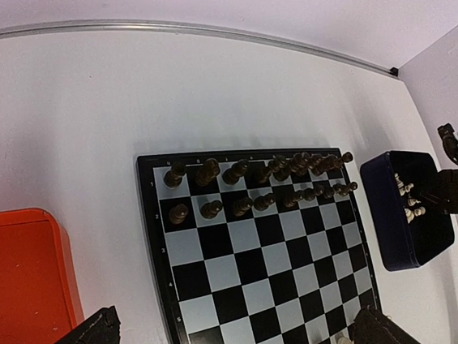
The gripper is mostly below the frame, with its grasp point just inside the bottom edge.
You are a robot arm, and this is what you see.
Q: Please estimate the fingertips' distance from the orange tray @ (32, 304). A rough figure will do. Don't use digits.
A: twenty-one centimetres
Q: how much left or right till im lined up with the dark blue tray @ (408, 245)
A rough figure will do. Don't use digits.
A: twenty-four centimetres to the right
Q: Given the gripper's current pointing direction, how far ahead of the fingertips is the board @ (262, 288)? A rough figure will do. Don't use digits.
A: thirteen centimetres
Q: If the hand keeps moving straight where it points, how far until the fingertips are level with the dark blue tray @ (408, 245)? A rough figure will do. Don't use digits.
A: twenty centimetres
